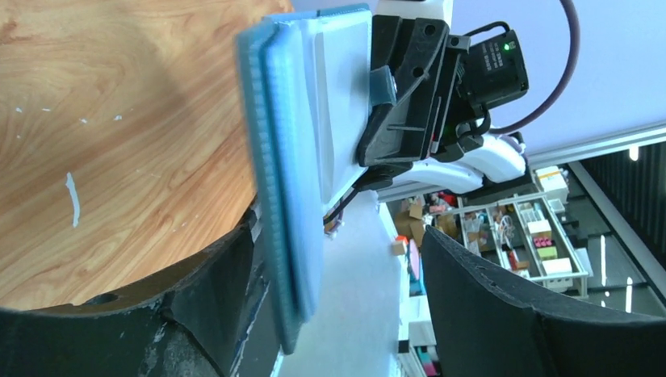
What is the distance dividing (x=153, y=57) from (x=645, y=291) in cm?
517.3

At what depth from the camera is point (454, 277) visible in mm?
104

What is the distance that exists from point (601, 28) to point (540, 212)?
14.298 ft

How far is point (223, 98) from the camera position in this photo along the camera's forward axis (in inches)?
14.95

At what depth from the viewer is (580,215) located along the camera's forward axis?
14.175 ft

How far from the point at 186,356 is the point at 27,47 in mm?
233

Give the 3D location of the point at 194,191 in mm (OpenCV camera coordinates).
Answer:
(-122, 3, 311)

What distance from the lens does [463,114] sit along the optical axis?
1.146ft

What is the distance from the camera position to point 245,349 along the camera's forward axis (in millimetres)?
318

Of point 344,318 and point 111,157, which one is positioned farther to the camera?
point 344,318

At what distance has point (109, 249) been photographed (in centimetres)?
22.9

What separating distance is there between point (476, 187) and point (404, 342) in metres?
0.414

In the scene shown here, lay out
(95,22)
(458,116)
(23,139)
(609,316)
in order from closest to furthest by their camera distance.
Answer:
1. (609,316)
2. (23,139)
3. (95,22)
4. (458,116)

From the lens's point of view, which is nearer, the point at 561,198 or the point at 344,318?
the point at 344,318

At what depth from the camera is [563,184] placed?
14.887ft

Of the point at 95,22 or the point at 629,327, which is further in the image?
the point at 95,22

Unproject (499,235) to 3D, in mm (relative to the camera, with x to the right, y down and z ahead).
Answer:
(2126, 598, 4385)

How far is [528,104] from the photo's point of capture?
2.280 ft

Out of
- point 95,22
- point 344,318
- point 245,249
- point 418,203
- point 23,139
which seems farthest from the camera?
point 418,203

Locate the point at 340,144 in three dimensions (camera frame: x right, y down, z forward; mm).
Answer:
(4, -22, 173)

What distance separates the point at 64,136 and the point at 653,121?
91.6 cm

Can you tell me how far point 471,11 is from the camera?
0.632 metres

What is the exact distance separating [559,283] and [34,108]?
188.81 inches
